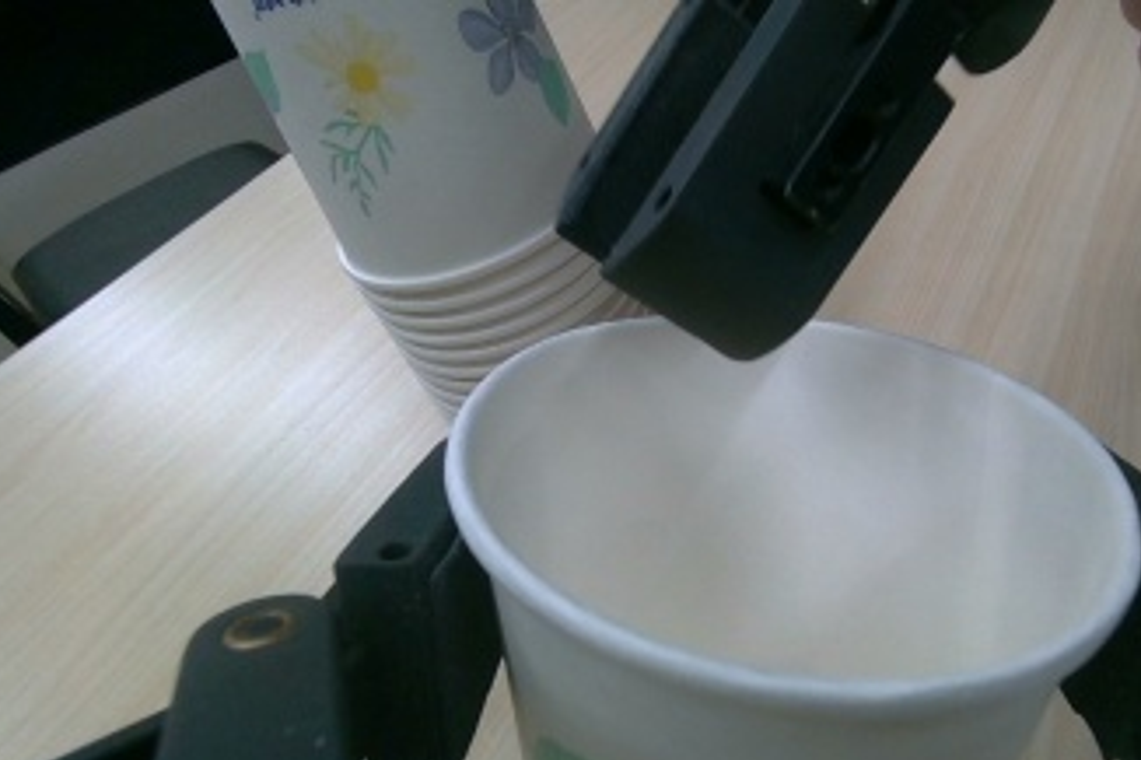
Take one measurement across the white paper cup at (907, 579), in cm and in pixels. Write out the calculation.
Actual span ≈ 5.3 cm
Endpoints: (495, 579), (1135, 579)
Span in pixels = 1135 − 495 = 640 px
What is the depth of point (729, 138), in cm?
8.0
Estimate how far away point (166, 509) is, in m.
0.291
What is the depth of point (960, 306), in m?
0.271
